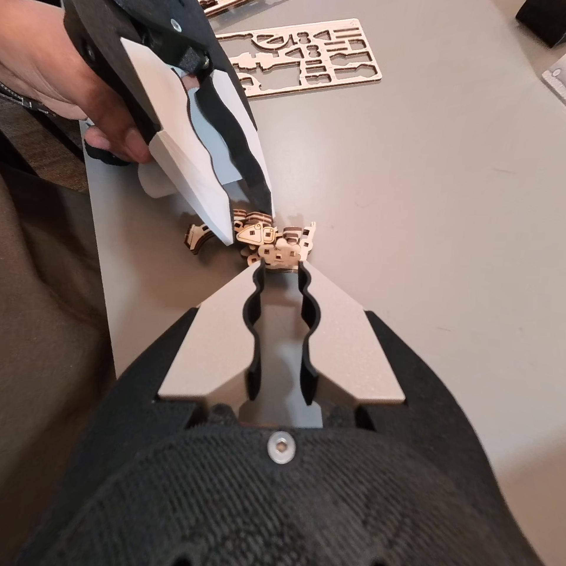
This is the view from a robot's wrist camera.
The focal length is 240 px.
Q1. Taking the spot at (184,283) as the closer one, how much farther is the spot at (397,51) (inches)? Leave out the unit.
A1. 2.7

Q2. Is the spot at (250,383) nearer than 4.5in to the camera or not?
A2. yes

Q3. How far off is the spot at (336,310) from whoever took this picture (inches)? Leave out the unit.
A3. 3.7

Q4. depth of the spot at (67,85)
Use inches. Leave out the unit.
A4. 4.9

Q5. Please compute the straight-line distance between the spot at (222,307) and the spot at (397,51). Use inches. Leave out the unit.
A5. 12.7

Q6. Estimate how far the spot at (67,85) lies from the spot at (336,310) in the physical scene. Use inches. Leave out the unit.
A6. 7.1

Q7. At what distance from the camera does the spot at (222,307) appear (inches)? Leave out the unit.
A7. 3.7

